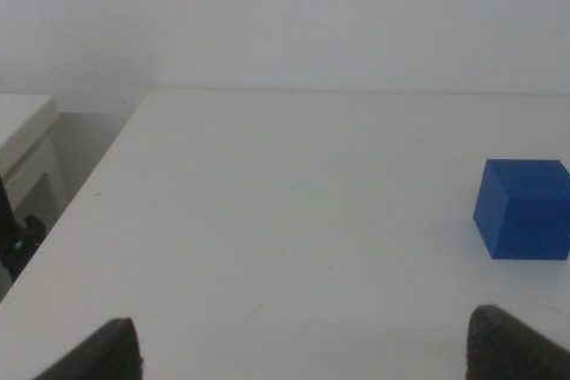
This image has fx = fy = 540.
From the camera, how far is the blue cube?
around 13.3 in
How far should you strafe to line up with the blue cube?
5.7 in right
